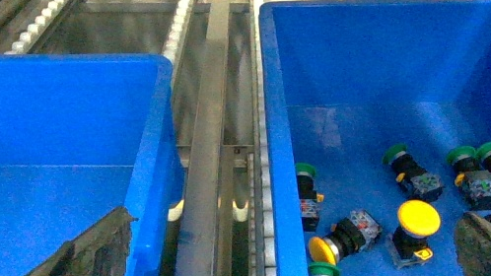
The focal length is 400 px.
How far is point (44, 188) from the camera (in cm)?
49.2
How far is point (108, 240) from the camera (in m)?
0.09
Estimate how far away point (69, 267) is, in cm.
7.5
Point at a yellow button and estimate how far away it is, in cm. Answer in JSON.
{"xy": [419, 219], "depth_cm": 38.0}
